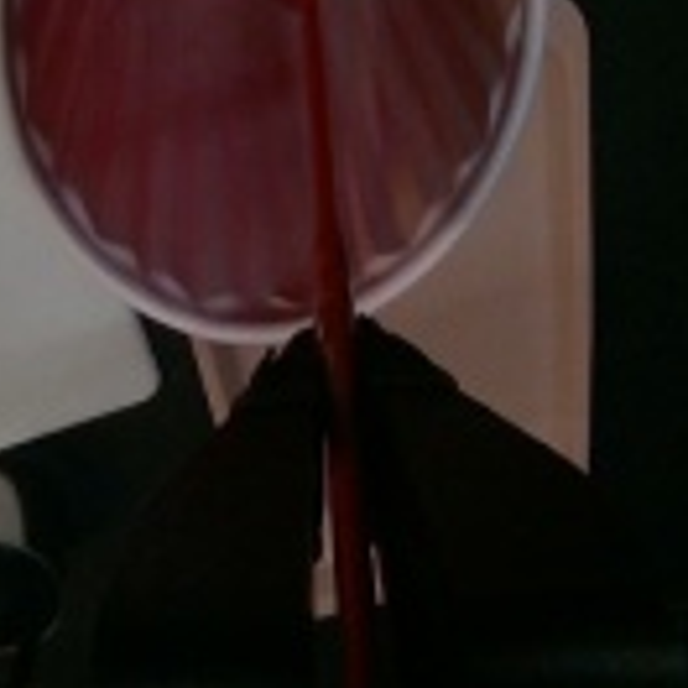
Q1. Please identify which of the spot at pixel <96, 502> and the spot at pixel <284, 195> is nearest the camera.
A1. the spot at pixel <284, 195>

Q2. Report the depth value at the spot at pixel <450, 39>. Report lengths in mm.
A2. 173 millimeters

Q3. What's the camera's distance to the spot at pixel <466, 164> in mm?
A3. 170 millimeters

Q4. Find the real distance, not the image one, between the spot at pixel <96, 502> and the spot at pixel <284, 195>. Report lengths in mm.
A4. 205 millimeters

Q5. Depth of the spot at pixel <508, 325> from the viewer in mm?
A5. 347 millimeters

